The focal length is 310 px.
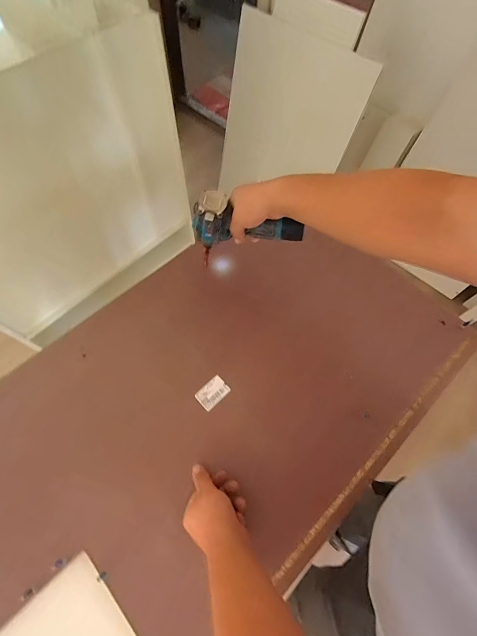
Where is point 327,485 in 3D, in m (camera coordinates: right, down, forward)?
(0.204, 0.381, 0.704)

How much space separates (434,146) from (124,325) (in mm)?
1618

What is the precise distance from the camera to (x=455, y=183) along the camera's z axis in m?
0.333

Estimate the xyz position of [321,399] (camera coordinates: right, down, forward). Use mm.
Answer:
(206, 204, 771)

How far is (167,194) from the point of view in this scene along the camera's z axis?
1.240 m

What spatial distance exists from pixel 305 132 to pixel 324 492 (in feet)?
4.413

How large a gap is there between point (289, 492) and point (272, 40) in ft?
5.127

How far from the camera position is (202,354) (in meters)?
0.803

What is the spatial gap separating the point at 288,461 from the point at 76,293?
3.436 feet

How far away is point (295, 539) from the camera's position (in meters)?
0.638

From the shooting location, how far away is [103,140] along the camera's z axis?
3.134ft

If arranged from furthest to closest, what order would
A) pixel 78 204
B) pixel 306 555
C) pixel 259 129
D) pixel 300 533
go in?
pixel 259 129 → pixel 78 204 → pixel 300 533 → pixel 306 555

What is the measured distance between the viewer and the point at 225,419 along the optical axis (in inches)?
30.28

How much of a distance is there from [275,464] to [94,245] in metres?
1.033

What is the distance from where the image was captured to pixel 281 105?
1251mm

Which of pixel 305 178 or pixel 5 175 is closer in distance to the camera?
pixel 305 178

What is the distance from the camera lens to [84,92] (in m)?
0.826

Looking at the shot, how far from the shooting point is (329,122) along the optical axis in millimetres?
1194

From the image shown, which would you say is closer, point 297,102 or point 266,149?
point 297,102

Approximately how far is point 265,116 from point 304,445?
1354mm

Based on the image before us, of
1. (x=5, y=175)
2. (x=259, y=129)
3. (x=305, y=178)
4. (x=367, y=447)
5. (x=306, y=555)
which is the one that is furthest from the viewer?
(x=259, y=129)

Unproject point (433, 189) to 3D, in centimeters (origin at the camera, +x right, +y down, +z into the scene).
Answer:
(21.4, -14.1, 33.9)

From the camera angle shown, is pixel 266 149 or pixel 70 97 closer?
pixel 70 97
